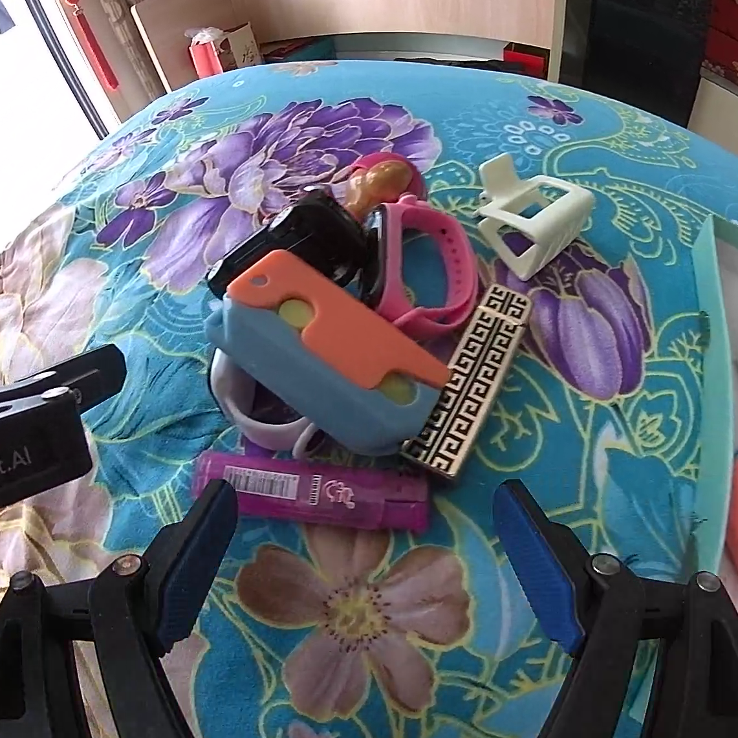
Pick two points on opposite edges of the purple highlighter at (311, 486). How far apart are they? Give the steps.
Physical size ~ 1.9 cm
Opposite edges: (308, 522), (314, 464)
Size in pixels = sqrt((314 - 308)**2 + (522 - 464)**2) = 58 px
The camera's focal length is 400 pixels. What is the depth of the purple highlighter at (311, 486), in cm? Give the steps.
Depth = focal length * physical size / size in pixels = 400 * 1.9 / 58 = 13.1 cm
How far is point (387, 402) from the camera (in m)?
0.109
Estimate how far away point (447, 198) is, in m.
0.191
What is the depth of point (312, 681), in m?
0.101
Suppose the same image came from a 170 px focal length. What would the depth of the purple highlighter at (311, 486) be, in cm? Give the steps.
Depth = focal length * physical size / size in pixels = 170 * 1.9 / 58 = 5.6 cm
